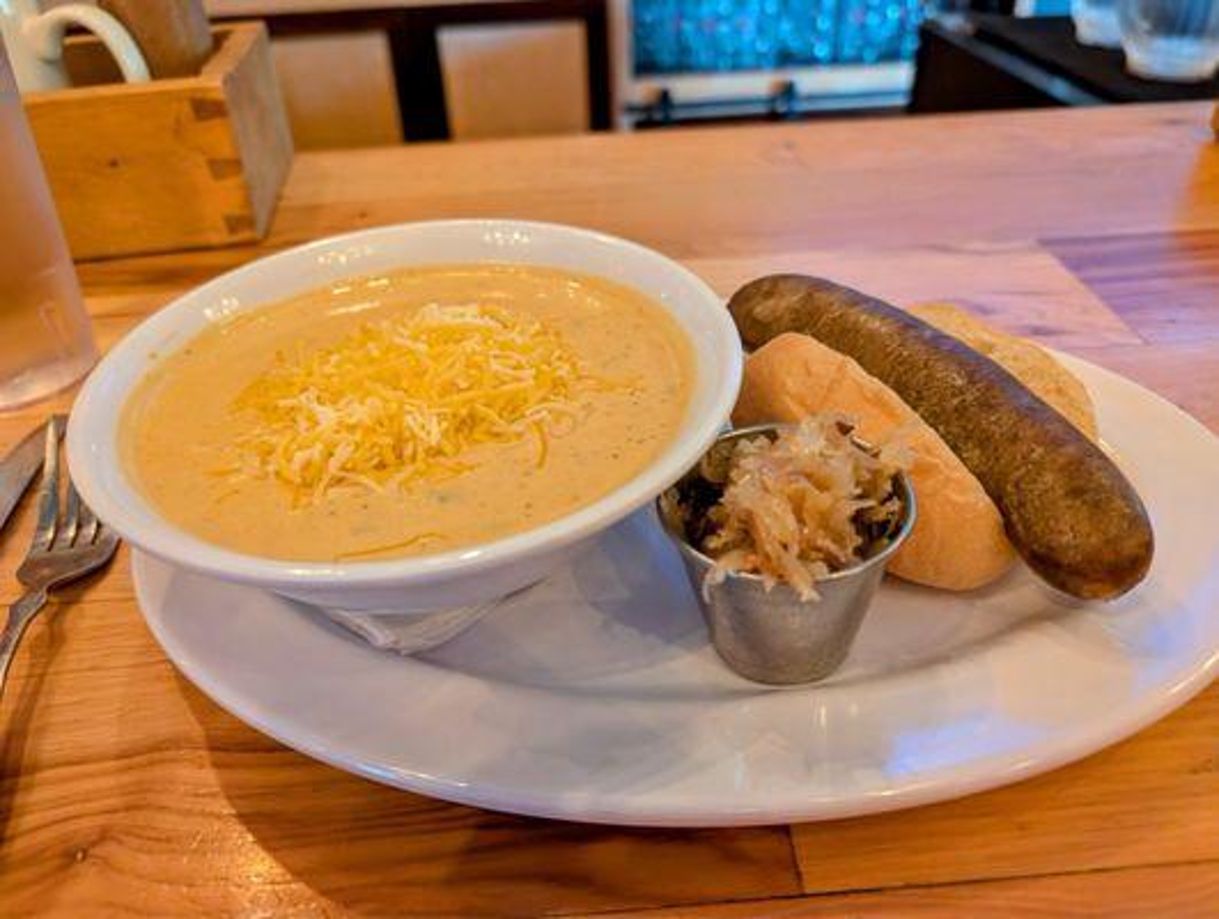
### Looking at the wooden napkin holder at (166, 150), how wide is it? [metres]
That'd be about 0.123 m.

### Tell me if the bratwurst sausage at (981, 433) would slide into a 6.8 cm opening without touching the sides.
yes

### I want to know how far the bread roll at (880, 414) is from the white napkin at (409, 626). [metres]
I'd say 0.172 m.

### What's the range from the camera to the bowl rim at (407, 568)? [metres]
0.372 m from the camera.

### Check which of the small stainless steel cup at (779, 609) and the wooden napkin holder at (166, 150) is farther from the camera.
The wooden napkin holder, I'd say.

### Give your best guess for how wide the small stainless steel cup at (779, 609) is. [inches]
Roughly 2.9 in.

